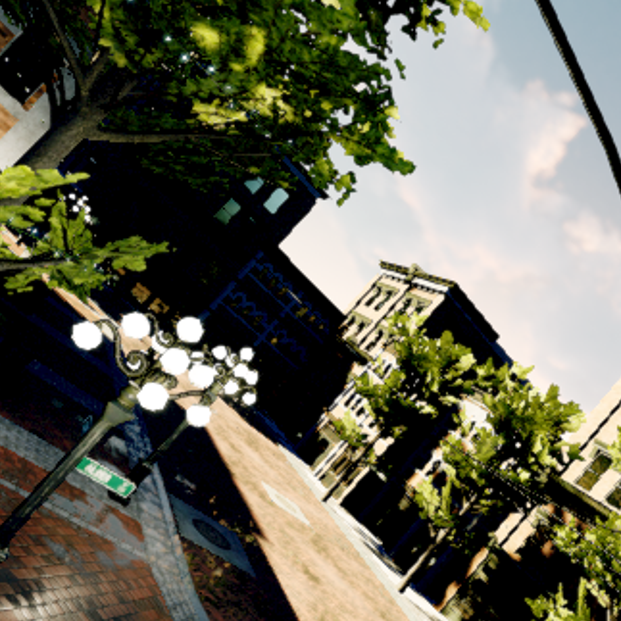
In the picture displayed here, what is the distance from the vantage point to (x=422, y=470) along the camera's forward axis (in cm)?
3184

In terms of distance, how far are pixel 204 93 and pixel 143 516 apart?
818cm

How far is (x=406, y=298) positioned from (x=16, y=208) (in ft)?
130

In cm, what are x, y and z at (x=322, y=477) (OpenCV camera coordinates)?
(74, 984, 3520)

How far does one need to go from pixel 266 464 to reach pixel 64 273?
2103cm

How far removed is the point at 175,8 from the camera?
5608 mm

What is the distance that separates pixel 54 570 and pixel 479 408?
2642 cm

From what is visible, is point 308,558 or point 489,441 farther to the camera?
point 489,441

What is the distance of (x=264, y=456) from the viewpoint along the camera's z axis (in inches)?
1167

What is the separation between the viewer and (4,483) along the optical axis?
9.50m

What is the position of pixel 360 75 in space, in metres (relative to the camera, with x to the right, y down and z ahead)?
(0.50, -1.96, 5.83)

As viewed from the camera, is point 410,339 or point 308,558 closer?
point 308,558

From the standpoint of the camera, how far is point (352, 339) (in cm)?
4437

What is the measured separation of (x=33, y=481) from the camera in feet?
33.6

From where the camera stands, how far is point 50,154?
23.1 ft

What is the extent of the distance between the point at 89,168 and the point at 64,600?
42.6 m

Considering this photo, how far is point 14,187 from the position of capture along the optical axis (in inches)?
213

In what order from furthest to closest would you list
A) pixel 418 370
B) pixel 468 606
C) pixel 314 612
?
1. pixel 418 370
2. pixel 468 606
3. pixel 314 612

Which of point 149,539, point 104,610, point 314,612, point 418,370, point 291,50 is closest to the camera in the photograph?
point 291,50

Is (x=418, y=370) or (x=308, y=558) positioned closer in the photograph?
(x=308, y=558)

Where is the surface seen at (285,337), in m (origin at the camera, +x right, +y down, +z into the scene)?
(-1.56, 2.35, 47.76)

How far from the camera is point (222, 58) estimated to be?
6265 mm

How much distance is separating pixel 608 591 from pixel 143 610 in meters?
13.3
